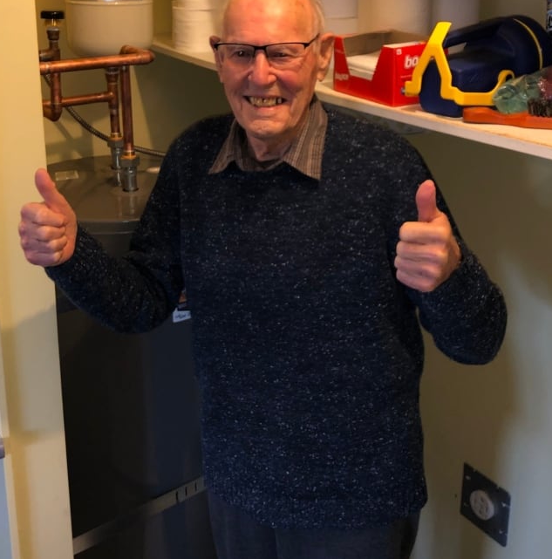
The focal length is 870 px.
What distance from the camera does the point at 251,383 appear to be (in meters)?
1.24

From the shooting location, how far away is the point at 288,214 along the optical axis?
1.19m

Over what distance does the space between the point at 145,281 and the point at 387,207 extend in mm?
385

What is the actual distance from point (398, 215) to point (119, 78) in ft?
2.09

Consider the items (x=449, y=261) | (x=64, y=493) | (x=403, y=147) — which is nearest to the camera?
(x=449, y=261)

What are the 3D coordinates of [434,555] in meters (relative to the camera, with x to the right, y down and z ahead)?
(0.35, 0.60, 1.89)

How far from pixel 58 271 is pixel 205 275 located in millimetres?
212

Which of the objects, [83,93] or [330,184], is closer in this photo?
[330,184]

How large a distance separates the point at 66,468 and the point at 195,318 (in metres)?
0.36

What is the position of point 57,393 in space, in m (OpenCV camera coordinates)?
(-0.34, 0.18, 1.34)

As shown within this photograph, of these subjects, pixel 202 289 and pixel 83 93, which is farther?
pixel 83 93

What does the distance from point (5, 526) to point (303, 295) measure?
2.06 feet

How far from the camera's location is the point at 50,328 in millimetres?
1299

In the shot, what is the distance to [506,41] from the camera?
3.96 feet

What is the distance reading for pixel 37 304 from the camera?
128 centimetres

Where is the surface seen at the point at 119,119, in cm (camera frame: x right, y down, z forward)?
(-28, -29, 157)

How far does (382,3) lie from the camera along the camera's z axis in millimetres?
1394

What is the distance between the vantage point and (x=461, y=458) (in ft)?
5.77

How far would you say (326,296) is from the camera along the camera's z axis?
118 centimetres

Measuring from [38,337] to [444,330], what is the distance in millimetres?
597

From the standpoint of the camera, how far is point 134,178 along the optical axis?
154 cm

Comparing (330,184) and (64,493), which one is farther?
(64,493)

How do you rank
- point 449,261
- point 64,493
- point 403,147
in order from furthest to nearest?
point 64,493
point 403,147
point 449,261
